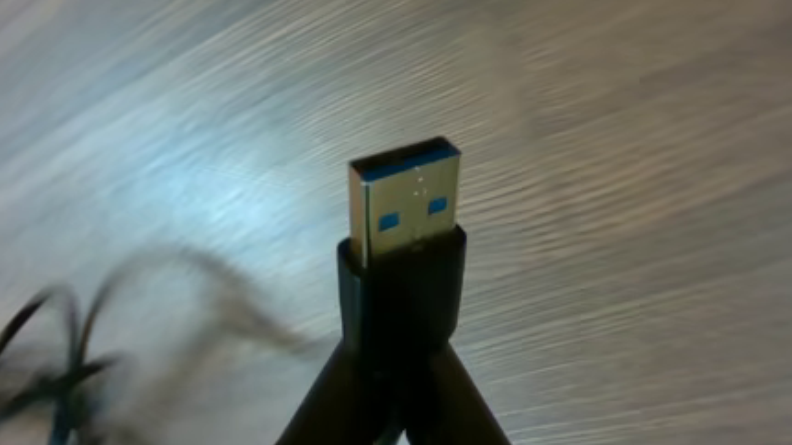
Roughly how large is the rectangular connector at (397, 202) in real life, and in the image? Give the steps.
Physical size ≈ 1.4 cm
Edge pixels: (351, 215), (456, 186)
Size in the image = √((456 - 351)² + (215 - 186)²) = 109 px
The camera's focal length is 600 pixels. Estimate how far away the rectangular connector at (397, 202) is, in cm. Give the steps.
Distance from the camera = focal length · physical size / size in the image = 600 · 1.4 / 109 = 7.7 cm
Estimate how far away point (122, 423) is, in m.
0.331
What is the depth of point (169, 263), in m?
0.306
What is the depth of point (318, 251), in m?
0.276
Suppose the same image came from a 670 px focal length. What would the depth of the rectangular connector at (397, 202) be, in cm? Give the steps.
Distance from the camera = focal length · physical size / size in the image = 670 · 1.4 / 109 = 8.6 cm
